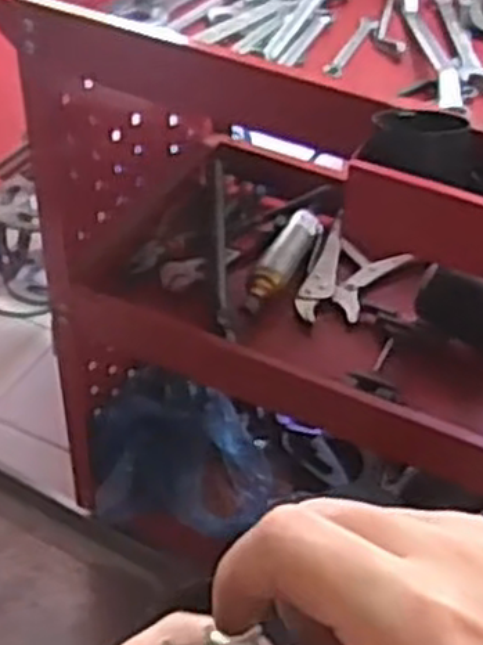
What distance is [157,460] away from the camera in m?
1.14

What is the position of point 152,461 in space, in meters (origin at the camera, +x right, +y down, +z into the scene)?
(-0.102, 0.160, 1.139)

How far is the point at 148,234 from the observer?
3.569ft

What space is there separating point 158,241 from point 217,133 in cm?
16.6

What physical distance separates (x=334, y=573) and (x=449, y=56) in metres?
0.71

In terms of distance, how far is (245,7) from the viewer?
898 mm

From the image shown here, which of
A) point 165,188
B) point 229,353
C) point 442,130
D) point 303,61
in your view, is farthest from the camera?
point 165,188

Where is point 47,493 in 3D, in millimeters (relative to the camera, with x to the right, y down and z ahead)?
(-245, 217, 1255)

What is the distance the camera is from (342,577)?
8.91 inches

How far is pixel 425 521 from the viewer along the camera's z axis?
0.824ft

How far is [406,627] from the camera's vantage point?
22.0 cm

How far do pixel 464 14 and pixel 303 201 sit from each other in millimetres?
293

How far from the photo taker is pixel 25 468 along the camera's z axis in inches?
50.59

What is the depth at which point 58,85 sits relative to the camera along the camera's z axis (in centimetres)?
89.3

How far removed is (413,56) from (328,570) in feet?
2.29

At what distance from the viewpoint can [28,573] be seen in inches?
46.46

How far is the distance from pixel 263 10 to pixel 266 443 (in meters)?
0.51

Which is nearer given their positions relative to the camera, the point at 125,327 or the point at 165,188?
the point at 125,327

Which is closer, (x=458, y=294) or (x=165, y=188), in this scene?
(x=458, y=294)

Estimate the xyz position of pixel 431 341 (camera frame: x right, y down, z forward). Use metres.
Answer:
(0.197, 0.020, 1.029)

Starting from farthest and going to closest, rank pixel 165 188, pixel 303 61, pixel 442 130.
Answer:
pixel 165 188 → pixel 303 61 → pixel 442 130

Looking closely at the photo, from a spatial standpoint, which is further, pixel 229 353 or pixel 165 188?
pixel 165 188

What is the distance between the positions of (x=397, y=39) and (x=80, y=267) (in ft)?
1.20
